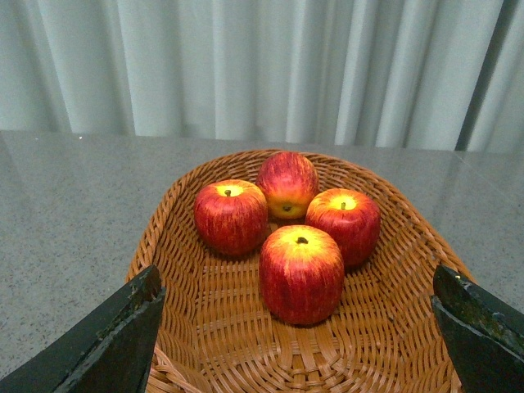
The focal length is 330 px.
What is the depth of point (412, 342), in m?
0.233
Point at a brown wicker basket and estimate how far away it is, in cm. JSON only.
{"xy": [221, 343], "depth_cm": 23.9}
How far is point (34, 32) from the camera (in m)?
0.607
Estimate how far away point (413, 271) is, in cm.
26.9
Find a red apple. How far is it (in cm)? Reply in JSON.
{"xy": [346, 213], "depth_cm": 28.3}
